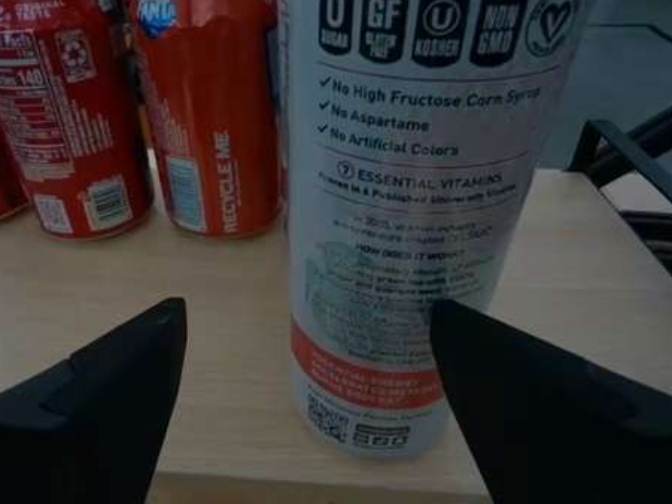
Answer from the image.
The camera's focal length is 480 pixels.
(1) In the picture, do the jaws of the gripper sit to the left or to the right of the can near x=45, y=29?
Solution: right
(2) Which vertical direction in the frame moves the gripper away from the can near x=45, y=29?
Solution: down
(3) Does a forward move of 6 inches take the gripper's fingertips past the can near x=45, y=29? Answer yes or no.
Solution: Yes
